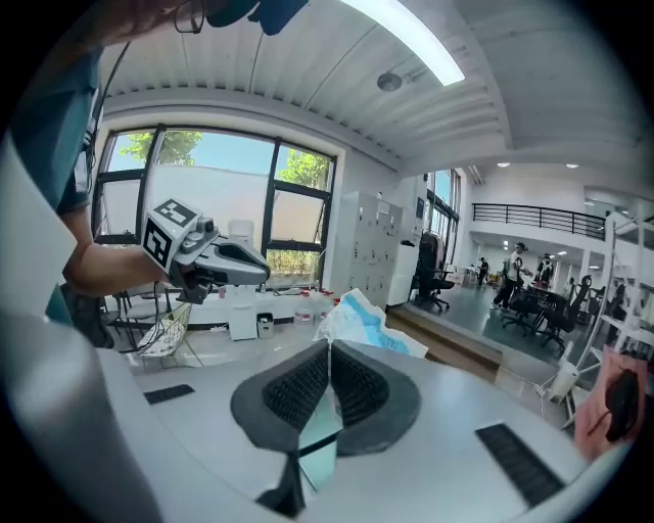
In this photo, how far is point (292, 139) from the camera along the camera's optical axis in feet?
7.215

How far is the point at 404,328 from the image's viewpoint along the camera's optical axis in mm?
2429

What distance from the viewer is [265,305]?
228.5 cm

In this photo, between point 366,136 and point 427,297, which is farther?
point 427,297

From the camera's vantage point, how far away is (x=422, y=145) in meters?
2.222

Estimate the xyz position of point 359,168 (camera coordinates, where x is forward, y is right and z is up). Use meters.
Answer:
(2.633, 0.574, 1.804)

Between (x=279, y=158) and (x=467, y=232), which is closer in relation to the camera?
(x=279, y=158)

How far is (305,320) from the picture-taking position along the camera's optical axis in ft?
7.623

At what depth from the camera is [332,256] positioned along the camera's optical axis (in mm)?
2725

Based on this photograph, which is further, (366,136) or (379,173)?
(379,173)

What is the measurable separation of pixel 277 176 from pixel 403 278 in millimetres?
3001

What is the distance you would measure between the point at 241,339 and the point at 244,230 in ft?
4.858

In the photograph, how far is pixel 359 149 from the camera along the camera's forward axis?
8.129 feet

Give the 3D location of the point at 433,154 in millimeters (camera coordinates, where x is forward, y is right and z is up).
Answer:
(2266, 2015, 2083)

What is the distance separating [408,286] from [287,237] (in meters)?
2.605

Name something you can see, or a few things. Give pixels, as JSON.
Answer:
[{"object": "packet", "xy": [358, 322]}]

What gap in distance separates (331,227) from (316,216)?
0.379 metres

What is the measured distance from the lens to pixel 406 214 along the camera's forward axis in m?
3.445
